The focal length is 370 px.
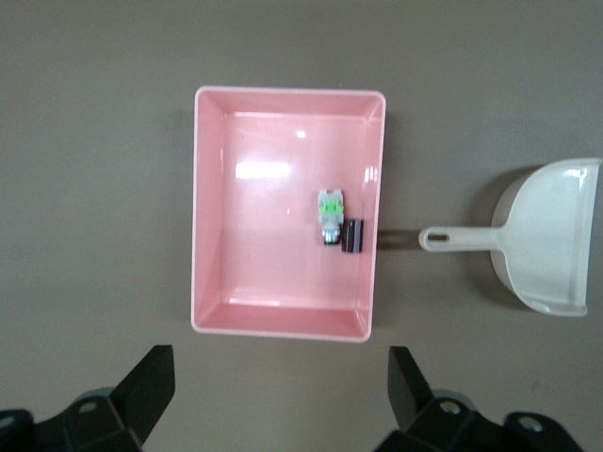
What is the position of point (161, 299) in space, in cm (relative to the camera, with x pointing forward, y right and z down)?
(58.8, -23.1, 11.3)

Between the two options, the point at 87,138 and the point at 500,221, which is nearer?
the point at 500,221

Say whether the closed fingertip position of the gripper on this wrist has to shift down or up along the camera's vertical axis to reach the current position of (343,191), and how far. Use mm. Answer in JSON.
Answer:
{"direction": "up", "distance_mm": 122}

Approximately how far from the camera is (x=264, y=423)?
60.1 cm

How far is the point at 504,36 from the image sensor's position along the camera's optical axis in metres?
0.537

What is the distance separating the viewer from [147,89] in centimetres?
55.9

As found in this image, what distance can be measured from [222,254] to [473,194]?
40.1cm

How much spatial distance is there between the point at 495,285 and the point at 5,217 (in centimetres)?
79.0

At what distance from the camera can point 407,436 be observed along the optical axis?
8.5cm

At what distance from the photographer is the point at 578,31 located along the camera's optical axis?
53.3cm

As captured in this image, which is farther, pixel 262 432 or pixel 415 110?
pixel 262 432

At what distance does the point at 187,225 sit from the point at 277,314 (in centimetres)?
19.8

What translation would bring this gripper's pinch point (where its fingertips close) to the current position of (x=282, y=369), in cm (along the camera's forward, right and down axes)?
(42.8, -2.6, 16.5)

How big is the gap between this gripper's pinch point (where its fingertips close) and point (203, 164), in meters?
0.386

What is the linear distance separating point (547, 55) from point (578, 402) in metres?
0.545

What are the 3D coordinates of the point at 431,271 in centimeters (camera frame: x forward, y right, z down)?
(57.2, 19.9, 6.5)

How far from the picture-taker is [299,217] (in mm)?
571

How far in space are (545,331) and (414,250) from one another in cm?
25.0

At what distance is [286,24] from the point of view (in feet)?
1.788

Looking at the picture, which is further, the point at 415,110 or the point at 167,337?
the point at 167,337

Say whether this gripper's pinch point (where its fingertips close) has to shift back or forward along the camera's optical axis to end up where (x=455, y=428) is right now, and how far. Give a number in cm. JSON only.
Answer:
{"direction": "back", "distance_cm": 6.9}

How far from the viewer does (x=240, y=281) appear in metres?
0.583

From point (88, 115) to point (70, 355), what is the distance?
393 mm

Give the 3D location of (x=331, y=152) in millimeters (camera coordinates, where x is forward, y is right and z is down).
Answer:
(560, 41, -119)

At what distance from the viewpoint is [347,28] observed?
543 mm
